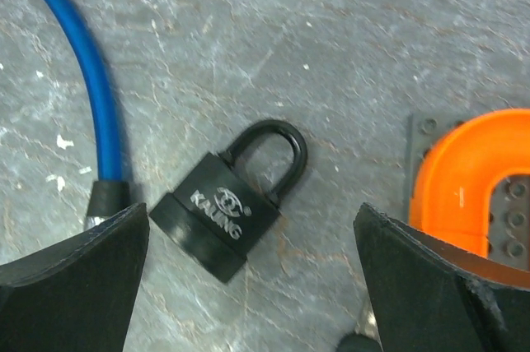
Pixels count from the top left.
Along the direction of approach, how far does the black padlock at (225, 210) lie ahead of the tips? 0.018 metres
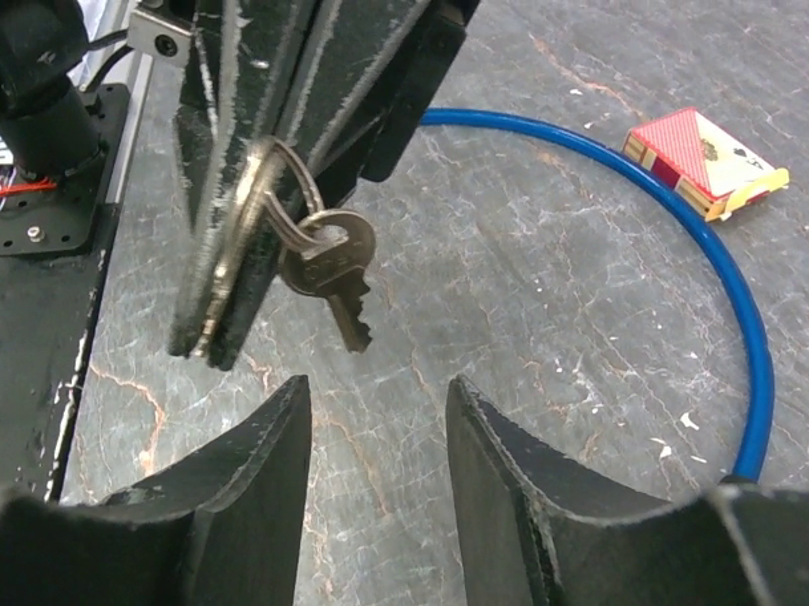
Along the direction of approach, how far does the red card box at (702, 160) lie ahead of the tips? 0.275 metres
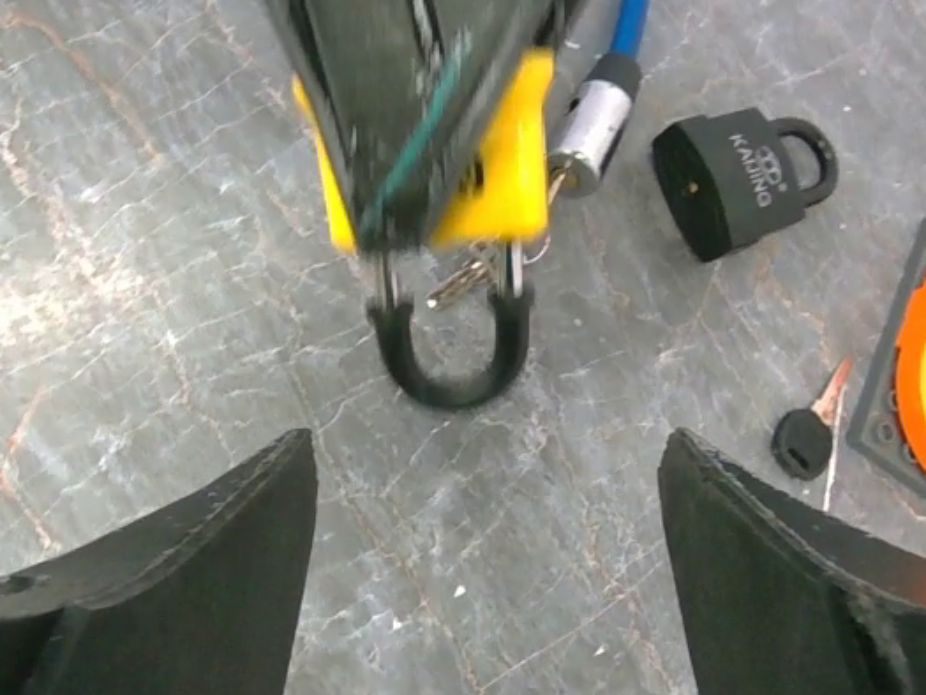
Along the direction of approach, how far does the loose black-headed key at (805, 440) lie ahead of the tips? 0.091 metres
